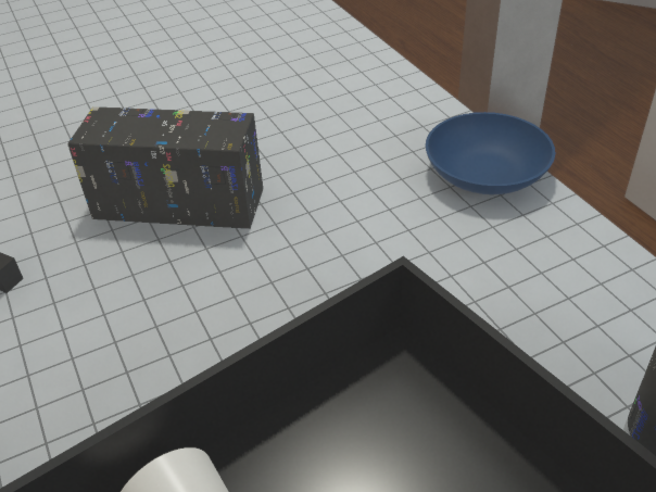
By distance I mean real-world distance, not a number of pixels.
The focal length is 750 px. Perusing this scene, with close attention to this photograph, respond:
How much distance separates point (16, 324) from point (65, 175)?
220mm

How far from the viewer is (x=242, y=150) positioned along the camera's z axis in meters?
0.692

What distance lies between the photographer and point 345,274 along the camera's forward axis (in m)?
0.691

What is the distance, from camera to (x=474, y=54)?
167.3 cm

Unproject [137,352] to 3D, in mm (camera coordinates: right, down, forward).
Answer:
(-161, 90, 631)

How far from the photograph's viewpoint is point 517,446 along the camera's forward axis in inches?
21.49

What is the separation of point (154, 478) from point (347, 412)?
0.167 m

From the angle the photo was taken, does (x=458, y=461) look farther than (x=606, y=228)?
No

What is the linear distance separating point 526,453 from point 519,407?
0.033 m

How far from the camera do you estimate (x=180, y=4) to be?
113.8cm

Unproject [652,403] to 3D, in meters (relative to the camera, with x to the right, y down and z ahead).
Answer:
(0.217, 0.105, 0.498)

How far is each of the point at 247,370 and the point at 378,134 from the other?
0.406m

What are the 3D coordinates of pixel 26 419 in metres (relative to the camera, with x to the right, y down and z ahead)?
(-0.237, 0.136, 0.585)

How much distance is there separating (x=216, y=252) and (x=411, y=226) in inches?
7.56

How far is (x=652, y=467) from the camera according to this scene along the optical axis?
0.452m

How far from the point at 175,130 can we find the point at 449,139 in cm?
29.7

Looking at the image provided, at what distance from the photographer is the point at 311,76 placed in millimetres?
962

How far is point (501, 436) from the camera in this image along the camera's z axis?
0.553m

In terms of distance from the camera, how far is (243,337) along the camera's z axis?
63.9 cm
